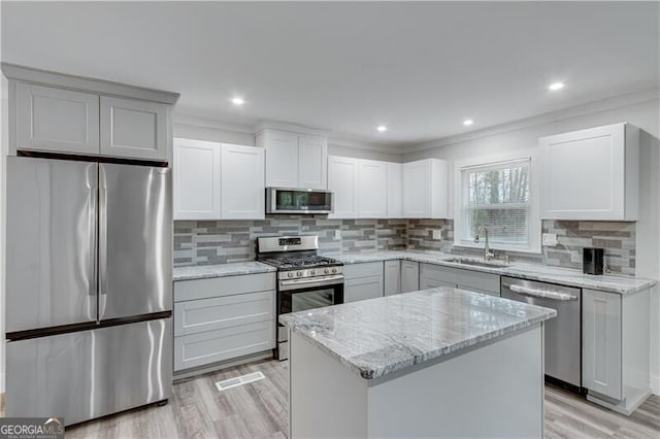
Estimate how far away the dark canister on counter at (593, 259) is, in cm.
292.8
